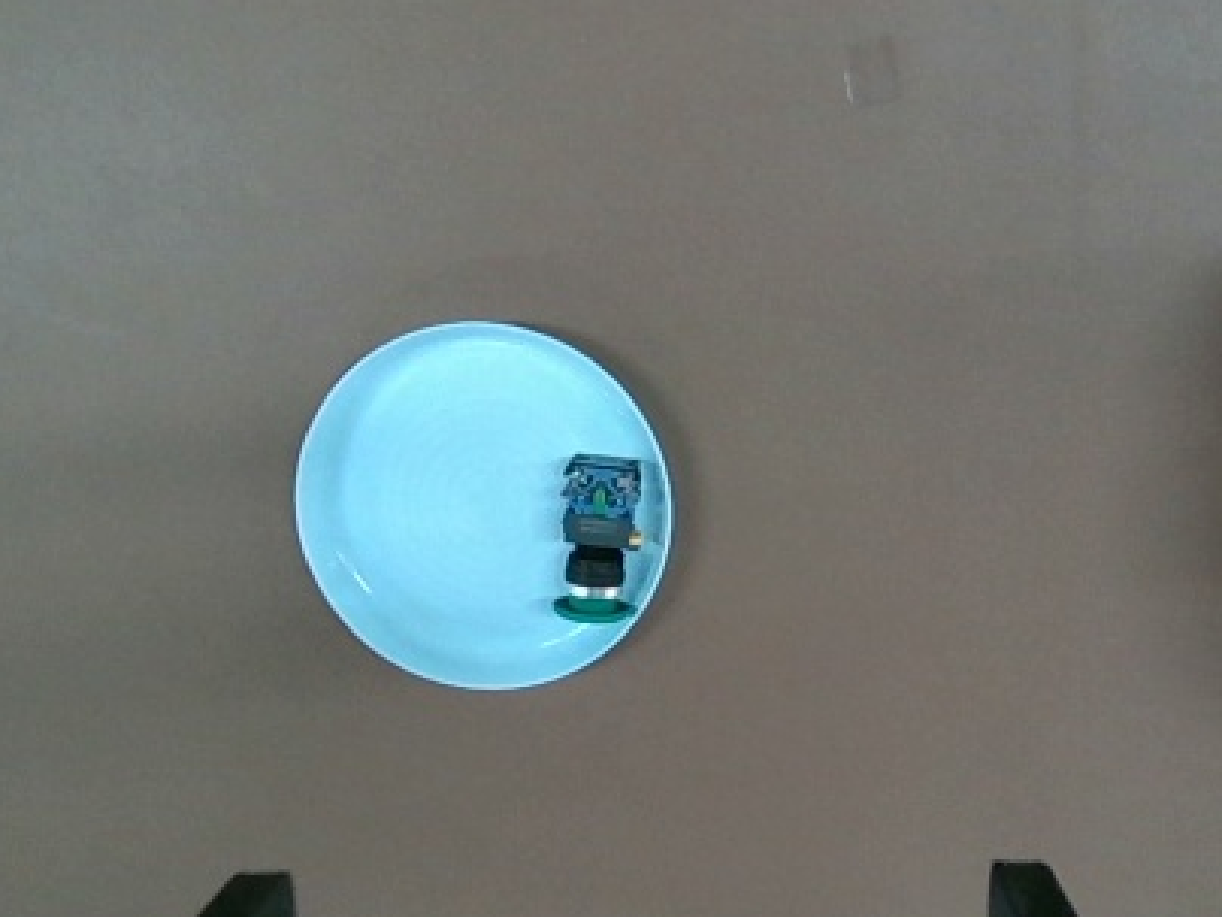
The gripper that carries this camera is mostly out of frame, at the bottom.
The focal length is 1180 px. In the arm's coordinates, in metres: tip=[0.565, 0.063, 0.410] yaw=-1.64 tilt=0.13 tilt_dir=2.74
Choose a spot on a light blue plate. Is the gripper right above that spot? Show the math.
Light blue plate: at (434, 458)
Spot straight below the gripper: (738, 394)
Offset right in the picture ≈ -0.152 m
Offset up in the picture ≈ -0.030 m
Picture right, in the arm's axes = (cos(yaw), sin(yaw)) = (cos(-1.64), sin(-1.64)) = (-0.069, -0.998)
Picture up, in the arm's axes = (-sin(yaw), cos(yaw)) = (0.998, -0.069)
Move = offset right × picture right + offset up × picture up = -0.152 × (-0.069, -0.998) + (-0.030) × (0.998, -0.069) = (-0.019, 0.154) m
New position = tip + move = (0.565, 0.063) + (-0.019, 0.154) = (0.546, 0.217) m
Length of the move = √((-0.019)² + 0.154²) = 0.155 m
Lined up (within 0.02 m)? 0.155 ≥ 0.02, so no
